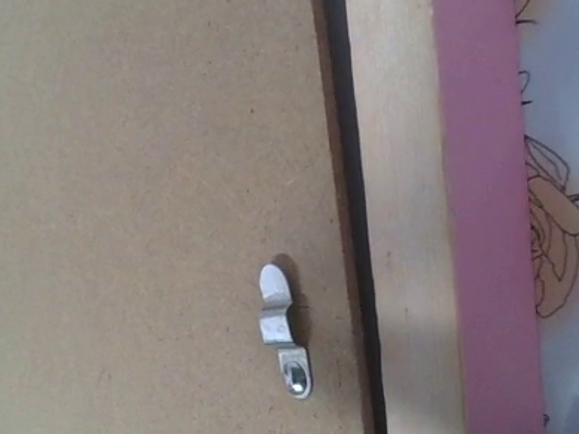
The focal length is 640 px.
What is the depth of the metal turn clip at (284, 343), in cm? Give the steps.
Physical span: about 2.9 cm
Opposite edges: (264, 266), (298, 397)
Apparent span = sqrt((298 - 264)^2 + (397 - 266)^2) = 135 px
Distance = focal length * physical span / apparent span = 640 * 2.9 / 135 = 13.7 cm
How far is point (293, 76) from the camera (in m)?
0.124
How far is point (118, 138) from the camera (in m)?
0.182
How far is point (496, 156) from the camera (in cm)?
9.3
